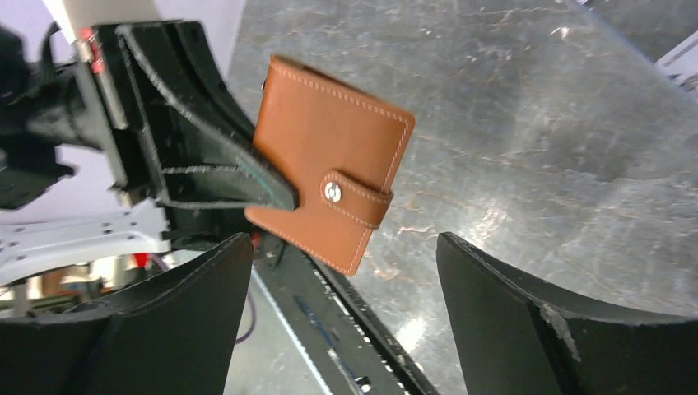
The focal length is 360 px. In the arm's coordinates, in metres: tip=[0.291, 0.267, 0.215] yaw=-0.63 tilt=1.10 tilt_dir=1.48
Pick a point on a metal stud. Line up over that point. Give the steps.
Metal stud: pixel (332, 191)
Spot straight below the gripper: (521, 216)
Offset right in the image ≈ -0.033 m
Offset up in the image ≈ 0.020 m
Image right, in the arm's axes = (cos(yaw), sin(yaw)) = (cos(-0.63), sin(-0.63)) = (0.808, -0.589)
Image up, in the arm's axes = (-sin(yaw), cos(yaw)) = (0.589, 0.808)
Move = offset right × image right + offset up × image up = -0.033 × (0.808, -0.589) + 0.020 × (0.589, 0.808) = (-0.015, 0.036) m
Target = tip + move = (0.291, 0.267) + (-0.015, 0.036) = (0.276, 0.303) m
Length of the move = √((-0.015)² + 0.036²) = 0.039 m
Already lined up (within 0.02 m)? 0.039 ≥ 0.02, so no
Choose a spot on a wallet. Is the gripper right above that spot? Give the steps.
Wallet: pixel (332, 133)
Spot straight below the gripper: (521, 216)
Offset right in the image ≈ -0.024 m
Offset up in the image ≈ 0.050 m
Image right, in the arm's axes = (cos(yaw), sin(yaw)) = (cos(-0.63), sin(-0.63)) = (0.808, -0.589)
Image up, in the arm's axes = (-sin(yaw), cos(yaw)) = (0.589, 0.808)
Move = offset right × image right + offset up × image up = -0.024 × (0.808, -0.589) + 0.050 × (0.589, 0.808) = (0.010, 0.055) m
Target = tip + move = (0.291, 0.267) + (0.010, 0.055) = (0.301, 0.322) m
Length of the move = √(0.010² + 0.055²) = 0.056 m
Lined up (within 0.02 m)? 0.056 ≥ 0.02, so no
